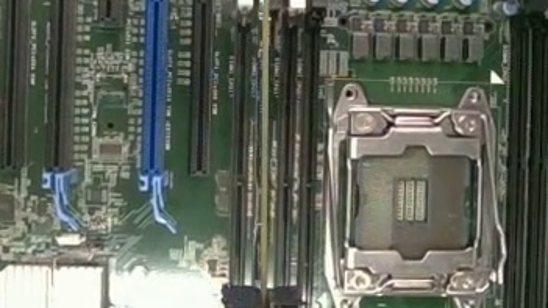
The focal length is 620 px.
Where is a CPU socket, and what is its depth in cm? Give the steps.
Pixel: (412, 219)
Edge pixels: (414, 294), (416, 108)
Size in pixels = √((416 − 414)² + (294 − 108)²) = 186 px
Real size ≈ 8.3 cm
Distance from the camera = focal length × real size / size in pixels = 620 × 8.3 / 186 = 27.7 cm
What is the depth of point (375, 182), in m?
0.276
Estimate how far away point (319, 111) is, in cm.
27.8
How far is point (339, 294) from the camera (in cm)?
27.7
